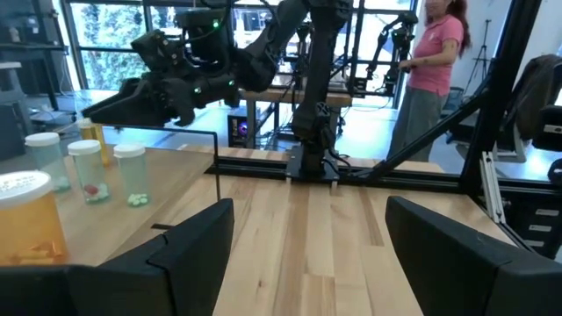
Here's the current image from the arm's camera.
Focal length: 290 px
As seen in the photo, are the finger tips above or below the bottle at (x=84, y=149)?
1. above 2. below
2
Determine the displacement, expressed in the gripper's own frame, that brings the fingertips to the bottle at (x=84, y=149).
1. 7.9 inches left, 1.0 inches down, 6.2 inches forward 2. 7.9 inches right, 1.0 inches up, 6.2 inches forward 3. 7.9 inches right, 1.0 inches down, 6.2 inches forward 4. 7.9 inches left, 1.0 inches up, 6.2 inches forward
1
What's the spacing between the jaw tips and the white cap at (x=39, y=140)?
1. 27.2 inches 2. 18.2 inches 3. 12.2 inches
3
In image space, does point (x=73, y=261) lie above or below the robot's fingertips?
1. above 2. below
2
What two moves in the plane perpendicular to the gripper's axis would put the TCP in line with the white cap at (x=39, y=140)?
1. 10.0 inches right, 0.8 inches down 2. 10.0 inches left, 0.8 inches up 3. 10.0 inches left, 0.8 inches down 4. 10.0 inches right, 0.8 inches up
3
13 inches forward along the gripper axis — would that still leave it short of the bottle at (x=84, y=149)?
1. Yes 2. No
2
